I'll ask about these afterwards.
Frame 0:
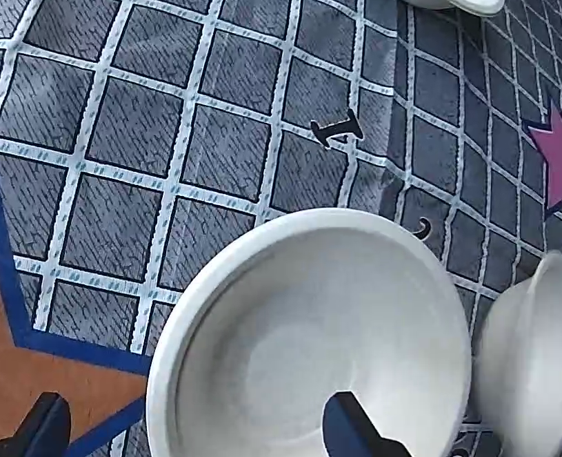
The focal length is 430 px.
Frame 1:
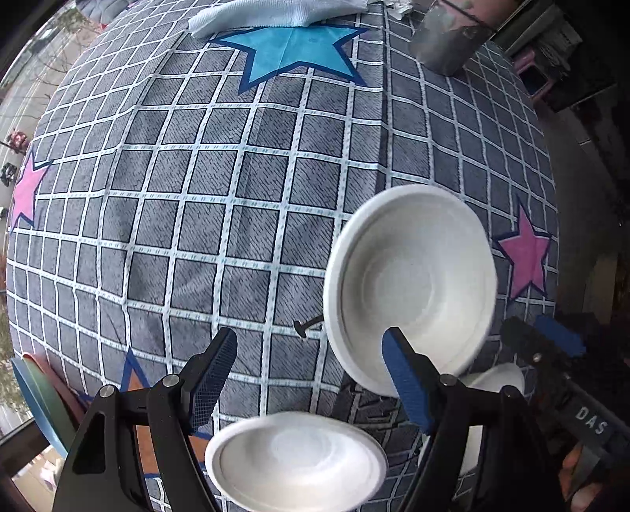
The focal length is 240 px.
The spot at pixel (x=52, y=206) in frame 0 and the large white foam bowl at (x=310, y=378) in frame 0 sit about 0.124 m from each other.
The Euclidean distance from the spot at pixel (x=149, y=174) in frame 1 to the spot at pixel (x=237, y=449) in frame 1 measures 0.217 m.
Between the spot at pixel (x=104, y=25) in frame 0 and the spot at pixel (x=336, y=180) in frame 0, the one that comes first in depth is the spot at pixel (x=104, y=25) in frame 0.
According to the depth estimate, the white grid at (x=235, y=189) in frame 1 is 0.151 m from the camera.
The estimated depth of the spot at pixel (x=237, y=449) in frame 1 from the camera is 0.138 m.
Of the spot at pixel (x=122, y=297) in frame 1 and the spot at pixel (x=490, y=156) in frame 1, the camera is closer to the spot at pixel (x=122, y=297) in frame 1.
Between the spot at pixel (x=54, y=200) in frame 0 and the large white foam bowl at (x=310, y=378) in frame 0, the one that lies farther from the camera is the large white foam bowl at (x=310, y=378) in frame 0.
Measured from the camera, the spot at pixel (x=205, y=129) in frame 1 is 0.147 m away.
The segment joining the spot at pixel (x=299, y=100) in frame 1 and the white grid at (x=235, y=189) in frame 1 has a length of 0.089 m.
